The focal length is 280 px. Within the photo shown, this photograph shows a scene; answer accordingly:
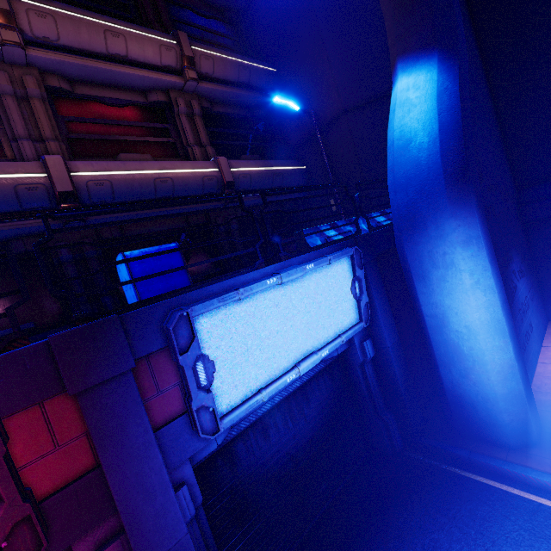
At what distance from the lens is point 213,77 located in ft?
36.5

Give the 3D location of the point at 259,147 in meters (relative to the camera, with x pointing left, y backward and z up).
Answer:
(0.77, -13.32, 6.18)

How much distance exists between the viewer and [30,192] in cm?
675

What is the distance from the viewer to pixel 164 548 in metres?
2.87

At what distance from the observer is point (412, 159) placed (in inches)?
220

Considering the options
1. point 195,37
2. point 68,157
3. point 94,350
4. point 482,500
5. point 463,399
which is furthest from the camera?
point 195,37

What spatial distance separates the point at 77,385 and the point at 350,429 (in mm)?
5555

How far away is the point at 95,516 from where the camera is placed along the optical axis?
2742 mm

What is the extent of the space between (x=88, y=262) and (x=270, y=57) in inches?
486

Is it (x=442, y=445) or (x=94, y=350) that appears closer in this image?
(x=94, y=350)

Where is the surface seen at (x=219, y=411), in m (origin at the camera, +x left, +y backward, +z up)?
(0.69, -3.38, -1.67)

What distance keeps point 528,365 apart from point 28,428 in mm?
9485

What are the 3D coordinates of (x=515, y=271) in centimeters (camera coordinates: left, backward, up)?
(-643, -738, 10)

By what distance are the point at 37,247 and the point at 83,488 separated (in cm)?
244

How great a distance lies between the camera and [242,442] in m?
4.52

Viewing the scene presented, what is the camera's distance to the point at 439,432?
608cm

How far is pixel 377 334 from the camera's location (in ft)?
20.1

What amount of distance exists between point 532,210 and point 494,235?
11.4 ft

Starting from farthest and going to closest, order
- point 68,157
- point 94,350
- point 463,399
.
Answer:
point 68,157
point 463,399
point 94,350

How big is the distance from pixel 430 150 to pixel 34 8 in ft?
35.2

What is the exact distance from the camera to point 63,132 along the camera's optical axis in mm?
8328

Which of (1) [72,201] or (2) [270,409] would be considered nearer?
(2) [270,409]

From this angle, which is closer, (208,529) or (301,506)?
(208,529)
